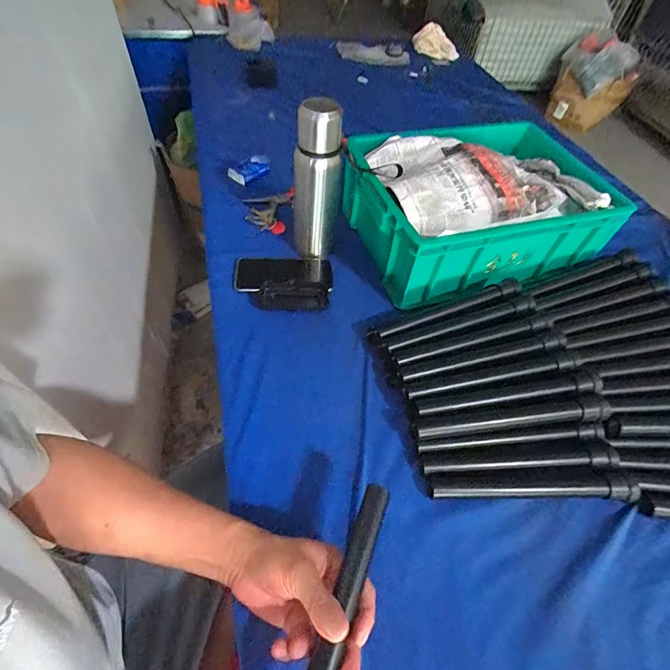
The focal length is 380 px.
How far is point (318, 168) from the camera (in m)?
0.585
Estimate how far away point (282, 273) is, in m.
0.648
